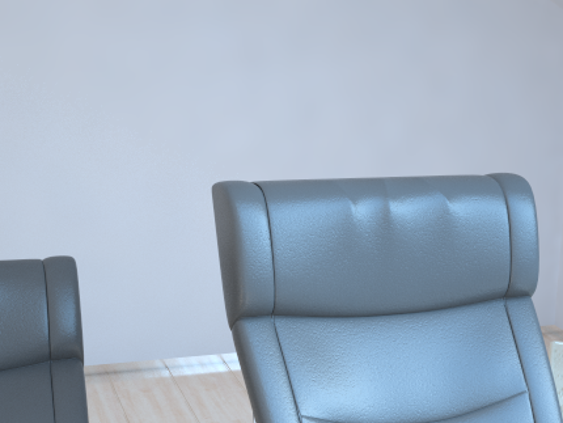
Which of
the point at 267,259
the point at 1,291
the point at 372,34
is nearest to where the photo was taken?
the point at 267,259

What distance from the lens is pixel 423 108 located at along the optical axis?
5.11 meters

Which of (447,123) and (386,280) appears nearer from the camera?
(386,280)

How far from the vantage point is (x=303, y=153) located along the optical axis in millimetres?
5009

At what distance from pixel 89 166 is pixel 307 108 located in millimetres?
926

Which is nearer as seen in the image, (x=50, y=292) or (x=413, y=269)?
(x=413, y=269)

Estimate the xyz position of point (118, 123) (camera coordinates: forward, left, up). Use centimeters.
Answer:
(477, 64, 35)

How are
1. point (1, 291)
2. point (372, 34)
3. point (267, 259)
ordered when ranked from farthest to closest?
point (372, 34), point (1, 291), point (267, 259)

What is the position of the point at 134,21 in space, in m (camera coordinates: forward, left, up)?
(4.70, 0.57, 0.74)

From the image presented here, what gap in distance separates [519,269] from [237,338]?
67cm

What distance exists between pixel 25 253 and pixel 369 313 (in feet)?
8.21

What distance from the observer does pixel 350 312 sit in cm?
257

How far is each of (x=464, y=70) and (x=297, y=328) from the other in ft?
9.38

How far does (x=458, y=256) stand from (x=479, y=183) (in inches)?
7.2

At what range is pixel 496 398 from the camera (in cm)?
254

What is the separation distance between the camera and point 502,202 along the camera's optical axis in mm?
2649

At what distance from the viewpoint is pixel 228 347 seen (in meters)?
5.10

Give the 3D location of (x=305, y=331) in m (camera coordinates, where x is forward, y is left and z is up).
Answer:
(2.52, -0.05, -0.26)

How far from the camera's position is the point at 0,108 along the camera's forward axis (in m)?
4.64

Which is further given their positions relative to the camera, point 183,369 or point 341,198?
point 183,369

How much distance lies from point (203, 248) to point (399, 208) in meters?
2.47

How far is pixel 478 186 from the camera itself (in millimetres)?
2660

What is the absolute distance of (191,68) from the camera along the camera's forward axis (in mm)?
4805
